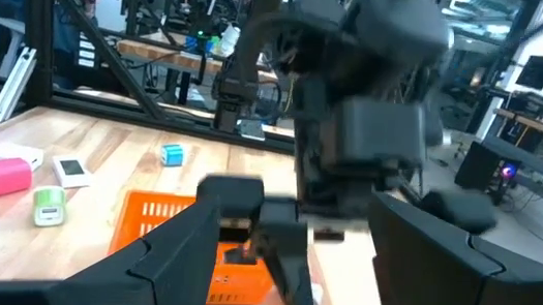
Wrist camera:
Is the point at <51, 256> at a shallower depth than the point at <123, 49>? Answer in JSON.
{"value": true}
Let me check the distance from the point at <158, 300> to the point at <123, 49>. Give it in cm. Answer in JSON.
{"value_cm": 171.8}
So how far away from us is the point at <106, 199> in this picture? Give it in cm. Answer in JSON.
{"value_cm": 42.3}
